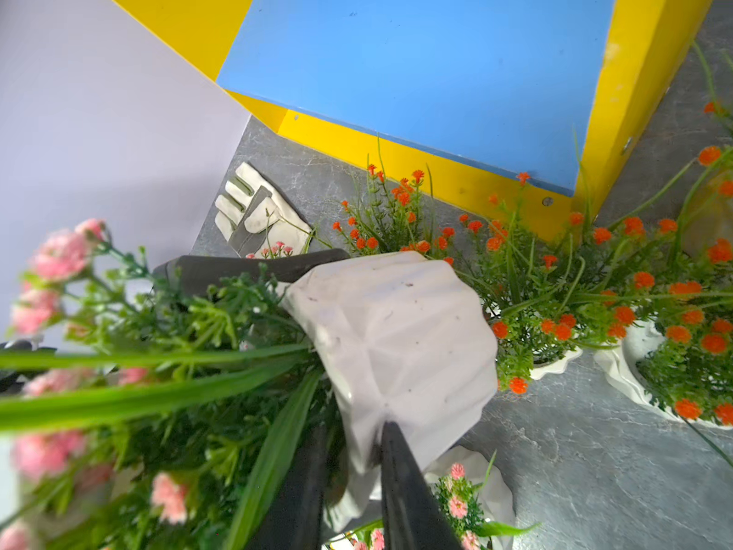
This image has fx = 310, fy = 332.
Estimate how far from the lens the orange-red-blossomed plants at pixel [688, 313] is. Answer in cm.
Looks like 16.3 centimetres.
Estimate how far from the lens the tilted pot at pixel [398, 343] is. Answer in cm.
Looks like 10.0 centimetres.
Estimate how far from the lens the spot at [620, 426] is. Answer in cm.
Looks like 28.4 centimetres.
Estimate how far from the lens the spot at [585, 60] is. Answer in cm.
Looks like 21.0 centimetres.
